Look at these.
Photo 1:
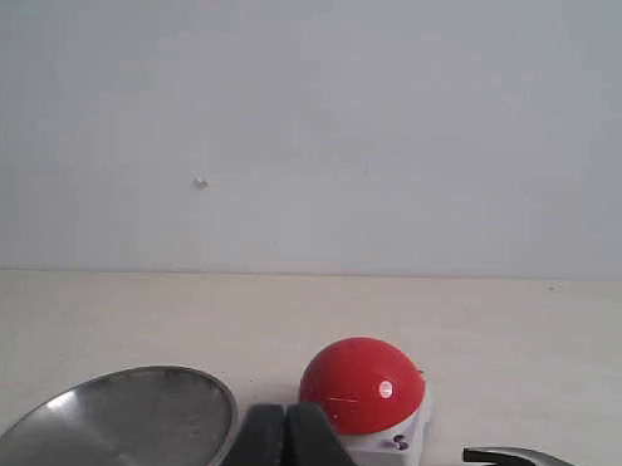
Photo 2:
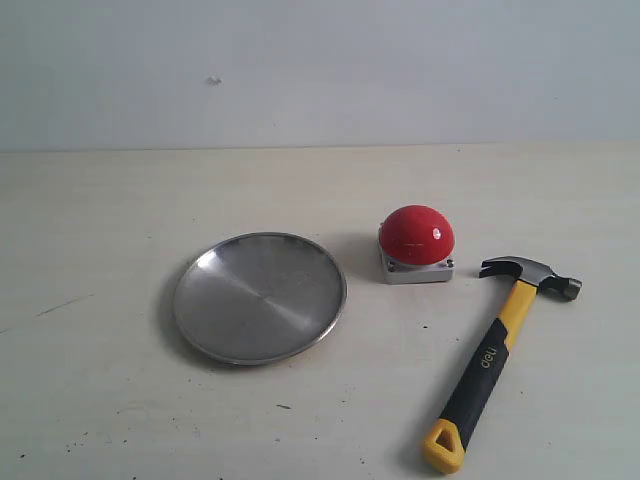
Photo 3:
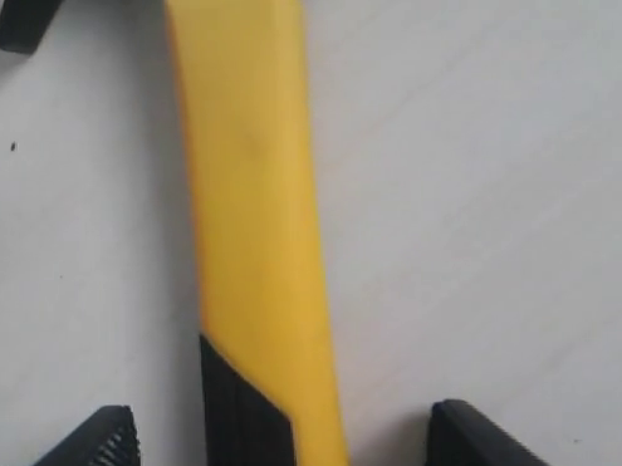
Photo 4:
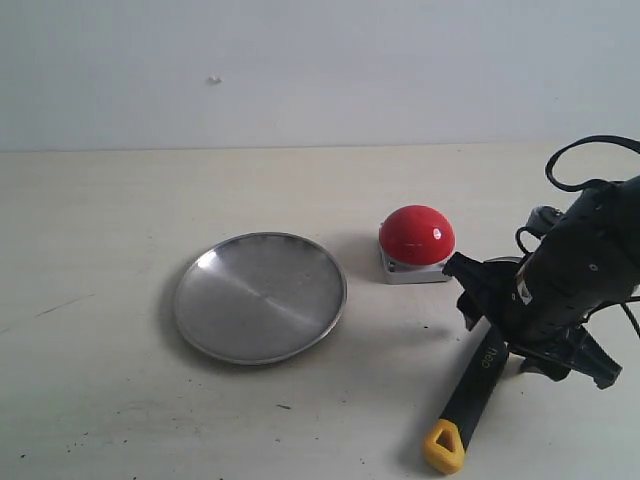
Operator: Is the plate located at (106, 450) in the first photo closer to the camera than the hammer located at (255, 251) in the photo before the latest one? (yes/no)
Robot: no
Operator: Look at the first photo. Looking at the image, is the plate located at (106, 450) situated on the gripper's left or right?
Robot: left
